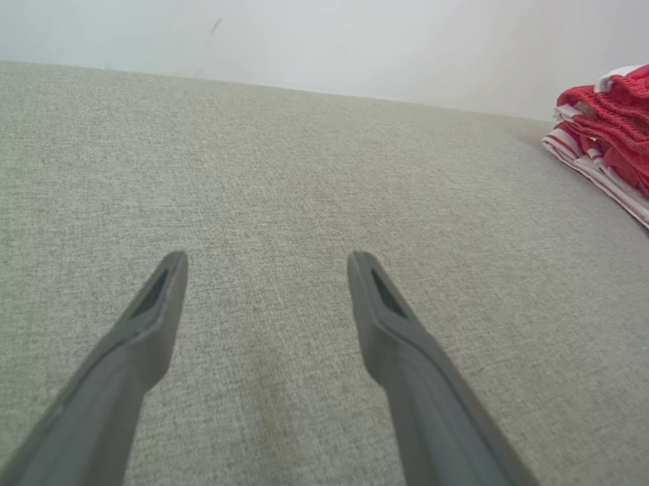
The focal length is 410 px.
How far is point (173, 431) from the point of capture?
0.354 feet

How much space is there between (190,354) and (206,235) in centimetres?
5.4

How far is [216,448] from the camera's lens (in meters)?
0.110

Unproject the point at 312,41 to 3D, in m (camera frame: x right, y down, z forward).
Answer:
(-0.016, -0.257, 0.502)

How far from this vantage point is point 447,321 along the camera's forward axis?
0.585 feet

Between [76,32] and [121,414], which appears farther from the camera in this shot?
[76,32]

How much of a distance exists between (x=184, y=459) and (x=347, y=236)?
0.386ft

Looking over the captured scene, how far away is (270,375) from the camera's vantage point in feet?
0.426

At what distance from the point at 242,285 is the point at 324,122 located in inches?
6.97

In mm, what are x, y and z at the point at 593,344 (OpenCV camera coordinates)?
(124, 47, 207)

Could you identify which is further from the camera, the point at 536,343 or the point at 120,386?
the point at 536,343

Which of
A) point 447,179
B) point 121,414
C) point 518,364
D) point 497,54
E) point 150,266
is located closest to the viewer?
point 121,414

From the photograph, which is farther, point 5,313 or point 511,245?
point 511,245

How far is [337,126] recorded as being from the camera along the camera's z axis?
0.296 meters

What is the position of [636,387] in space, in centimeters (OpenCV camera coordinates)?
(13.9, 6.5, 20.0)

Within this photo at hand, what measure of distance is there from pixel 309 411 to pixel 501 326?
0.337 ft

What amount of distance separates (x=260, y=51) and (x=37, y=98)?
1.096 feet

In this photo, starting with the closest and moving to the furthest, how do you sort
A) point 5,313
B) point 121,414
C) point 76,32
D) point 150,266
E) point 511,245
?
point 121,414, point 5,313, point 150,266, point 511,245, point 76,32

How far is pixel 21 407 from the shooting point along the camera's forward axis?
96 mm

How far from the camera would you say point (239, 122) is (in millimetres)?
247

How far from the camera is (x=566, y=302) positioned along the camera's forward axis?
221 millimetres

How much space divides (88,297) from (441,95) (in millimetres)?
655

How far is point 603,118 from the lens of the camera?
369mm
